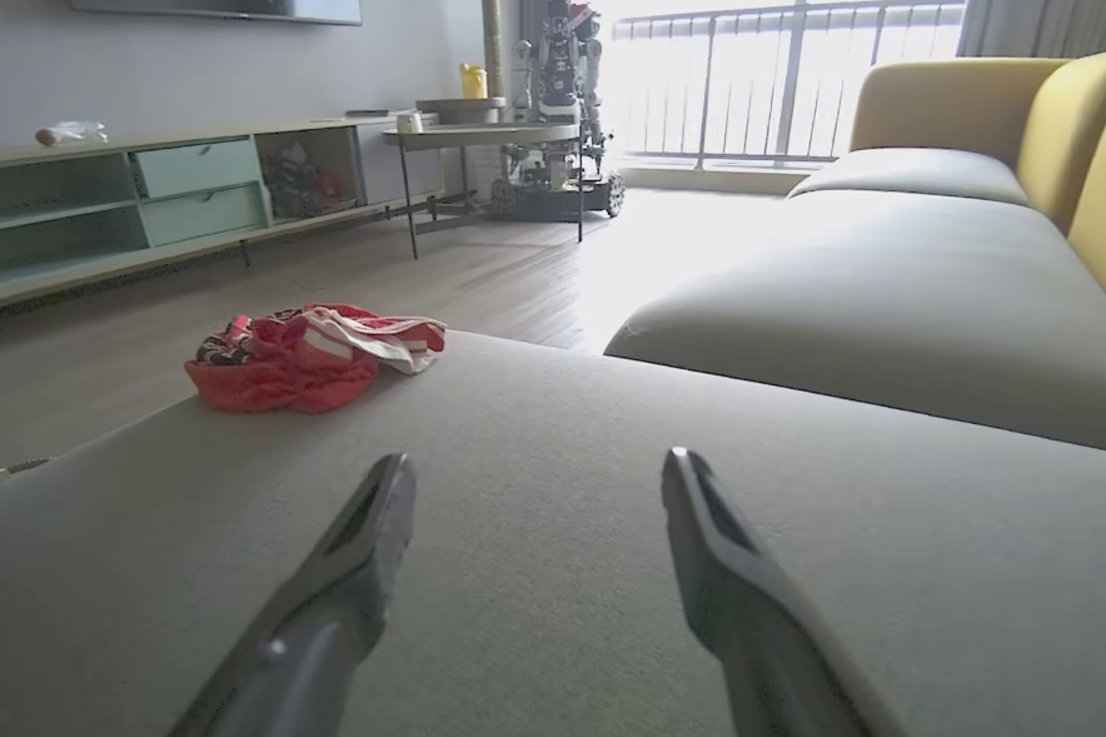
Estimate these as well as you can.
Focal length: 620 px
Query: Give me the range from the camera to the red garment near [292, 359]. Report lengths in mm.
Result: Approx. 459 millimeters.
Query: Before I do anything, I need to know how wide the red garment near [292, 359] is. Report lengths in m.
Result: Approx. 0.083 meters.
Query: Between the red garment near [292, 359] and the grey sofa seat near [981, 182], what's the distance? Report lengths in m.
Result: Approx. 1.648 meters.
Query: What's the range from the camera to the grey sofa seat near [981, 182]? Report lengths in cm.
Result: Approx. 144.4 centimeters.
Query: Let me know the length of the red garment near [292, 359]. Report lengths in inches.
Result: Approx. 7.6 inches.
